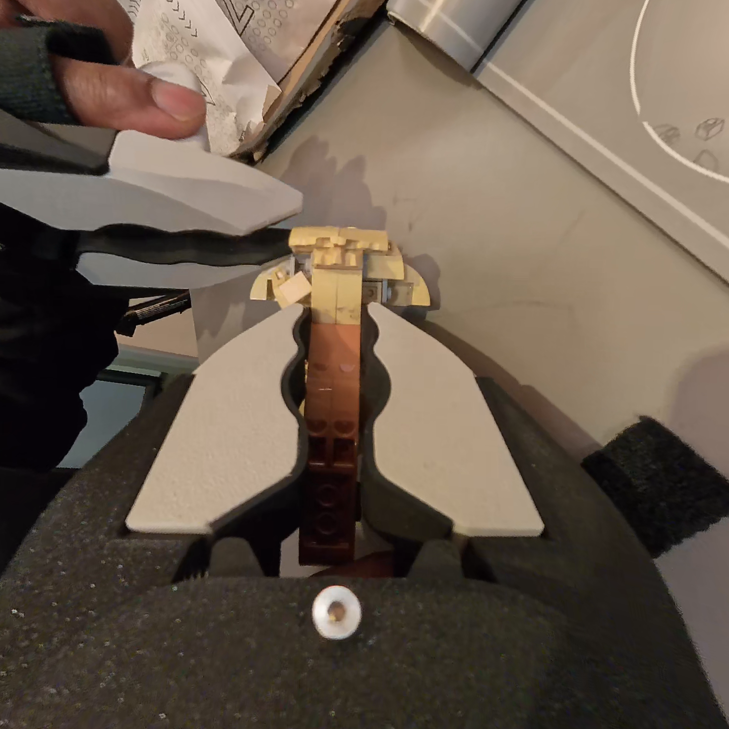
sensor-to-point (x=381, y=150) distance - 198 mm.
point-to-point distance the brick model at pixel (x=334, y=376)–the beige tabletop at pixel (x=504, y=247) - 71 mm.
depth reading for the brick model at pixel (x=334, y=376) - 123 mm.
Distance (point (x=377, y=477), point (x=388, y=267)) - 79 mm.
